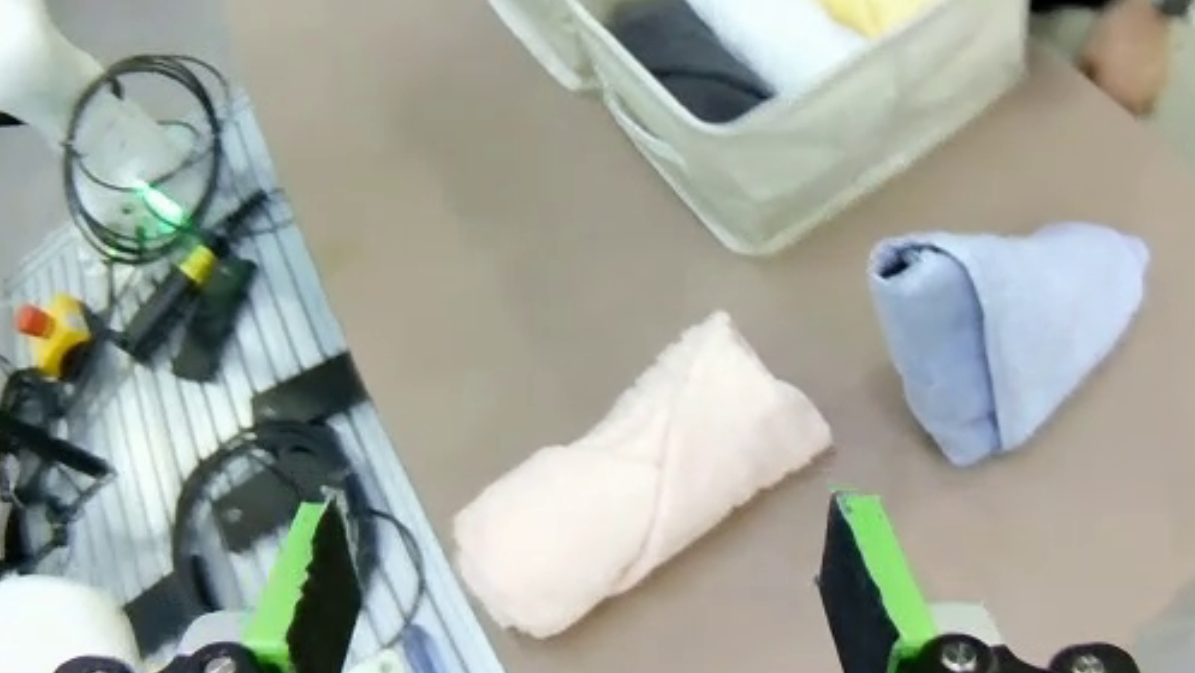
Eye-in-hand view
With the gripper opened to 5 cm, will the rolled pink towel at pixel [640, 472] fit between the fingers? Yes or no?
No
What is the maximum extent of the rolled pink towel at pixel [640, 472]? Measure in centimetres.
It measures roughly 21.0 cm.
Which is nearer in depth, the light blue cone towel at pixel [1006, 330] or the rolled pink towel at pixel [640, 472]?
The closer one is the light blue cone towel.
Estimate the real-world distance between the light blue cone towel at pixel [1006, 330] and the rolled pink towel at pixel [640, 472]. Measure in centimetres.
That's roughly 20.8 cm.
